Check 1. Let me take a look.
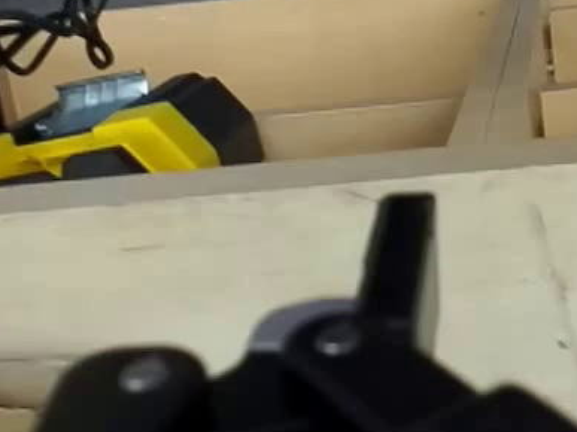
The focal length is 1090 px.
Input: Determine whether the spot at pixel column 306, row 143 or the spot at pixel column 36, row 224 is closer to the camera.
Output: The spot at pixel column 36, row 224 is closest.
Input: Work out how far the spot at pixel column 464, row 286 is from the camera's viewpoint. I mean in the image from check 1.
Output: Around 40.5 cm.
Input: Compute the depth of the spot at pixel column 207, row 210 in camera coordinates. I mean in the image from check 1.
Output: Somewhere near 41.9 cm.
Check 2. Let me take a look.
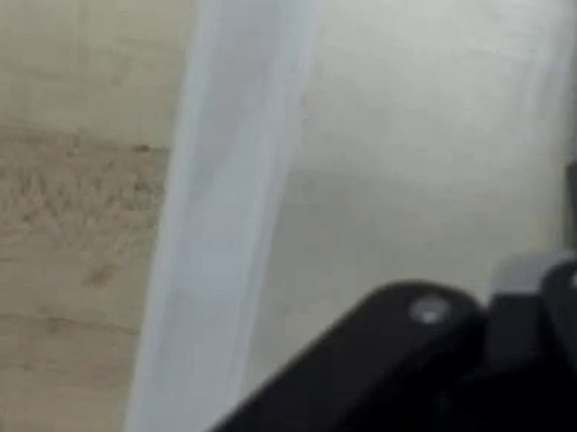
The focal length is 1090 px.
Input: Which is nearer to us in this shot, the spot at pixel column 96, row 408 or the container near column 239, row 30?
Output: Looks like the container near column 239, row 30.
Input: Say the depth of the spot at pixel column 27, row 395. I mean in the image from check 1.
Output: Close to 43.7 cm.
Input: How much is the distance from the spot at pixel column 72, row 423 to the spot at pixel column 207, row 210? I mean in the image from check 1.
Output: Close to 31.1 cm.
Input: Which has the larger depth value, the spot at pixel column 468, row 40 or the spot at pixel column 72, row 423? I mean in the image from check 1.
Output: The spot at pixel column 468, row 40, by depth.
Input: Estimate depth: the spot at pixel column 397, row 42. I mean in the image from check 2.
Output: 25.5 cm or so.
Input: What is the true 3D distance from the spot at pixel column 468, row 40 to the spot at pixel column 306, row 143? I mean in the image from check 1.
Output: Straight line: 49.2 cm.
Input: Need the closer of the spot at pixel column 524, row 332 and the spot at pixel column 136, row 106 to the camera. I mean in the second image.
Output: The spot at pixel column 524, row 332 is nearer.
